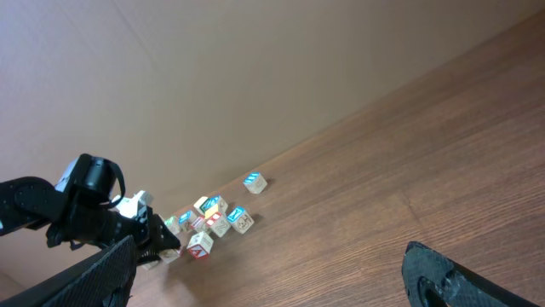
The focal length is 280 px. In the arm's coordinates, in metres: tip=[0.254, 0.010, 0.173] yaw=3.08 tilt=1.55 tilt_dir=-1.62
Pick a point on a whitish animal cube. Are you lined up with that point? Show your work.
Whitish animal cube: pixel (216, 220)
Where the gripper would land if it went straight down: below the image
Gap right in the image ≈ -0.210 m
Gap up in the image ≈ 0.319 m
Image right, in the arm's axes = (cos(yaw), sin(yaw)) = (cos(3.08), sin(3.08)) = (-0.998, 0.062)
Image up, in the arm's axes = (-sin(yaw), cos(yaw)) = (-0.062, -0.998)
Move = gap right × image right + gap up × image up = -0.210 × (-0.998, 0.062) + 0.319 × (-0.062, -0.998) = (0.190, -0.331) m
New position = tip + move = (0.254, 0.010) + (0.190, -0.331) = (0.444, -0.321) m
Length of the move = √(0.190² + (-0.331)²) = 0.382 m
Lined up (within 0.02 m)? 0.382 ≥ 0.02, so no
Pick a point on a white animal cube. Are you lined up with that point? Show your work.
White animal cube: pixel (239, 217)
Where the gripper would land if it went straight down: below the image
Gap right in the image ≈ -0.161 m
Gap up in the image ≈ 0.297 m
Image right, in the arm's axes = (cos(yaw), sin(yaw)) = (cos(3.08), sin(3.08)) = (-0.998, 0.062)
Image up, in the arm's axes = (-sin(yaw), cos(yaw)) = (-0.062, -0.998)
Move = gap right × image right + gap up × image up = -0.161 × (-0.998, 0.062) + 0.297 × (-0.062, -0.998) = (0.142, -0.306) m
New position = tip + move = (0.254, 0.010) + (0.142, -0.306) = (0.396, -0.296) m
Length of the move = √(0.142² + (-0.306)²) = 0.337 m
Lined up (within 0.02 m)? 0.337 ≥ 0.02, so no
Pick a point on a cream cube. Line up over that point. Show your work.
Cream cube: pixel (199, 246)
Where the gripper would land if it went straight down: below the image
Gap right in the image ≈ -0.244 m
Gap up in the image ≈ 0.280 m
Image right, in the arm's axes = (cos(yaw), sin(yaw)) = (cos(3.08), sin(3.08)) = (-0.998, 0.062)
Image up, in the arm's axes = (-sin(yaw), cos(yaw)) = (-0.062, -0.998)
Move = gap right × image right + gap up × image up = -0.244 × (-0.998, 0.062) + 0.280 × (-0.062, -0.998) = (0.226, -0.295) m
New position = tip + move = (0.254, 0.010) + (0.226, -0.295) = (0.480, -0.285) m
Length of the move = √(0.226² + (-0.295)²) = 0.372 m
Lined up before moving (within 0.02 m)? 0.372 ≥ 0.02, so no
